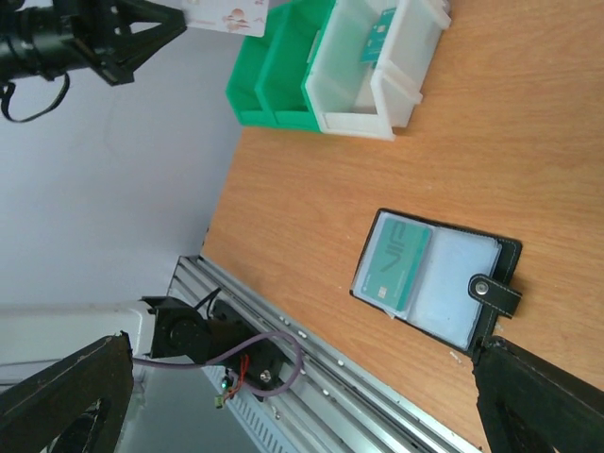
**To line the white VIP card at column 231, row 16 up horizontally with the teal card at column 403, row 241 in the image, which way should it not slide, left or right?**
left

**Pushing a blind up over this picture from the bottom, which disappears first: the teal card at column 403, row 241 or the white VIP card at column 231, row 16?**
the teal card

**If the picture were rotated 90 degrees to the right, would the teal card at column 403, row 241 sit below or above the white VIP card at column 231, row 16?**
below

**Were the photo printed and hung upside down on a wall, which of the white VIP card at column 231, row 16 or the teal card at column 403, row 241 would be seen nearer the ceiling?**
the teal card

